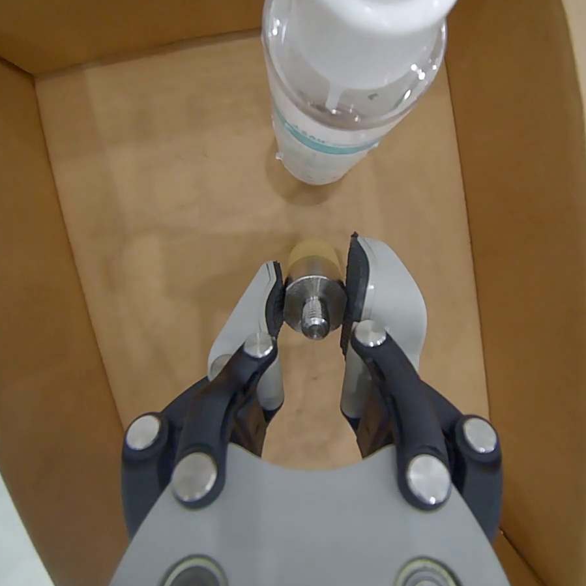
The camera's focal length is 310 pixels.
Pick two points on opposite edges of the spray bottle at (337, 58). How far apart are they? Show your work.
Real size ≈ 3.8 cm
Endpoints: (265, 58), (442, 58)
Size in pixels = 442 - 265 = 177 px
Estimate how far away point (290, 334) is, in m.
0.17
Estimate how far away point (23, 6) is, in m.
0.10
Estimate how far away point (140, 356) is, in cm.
16.0
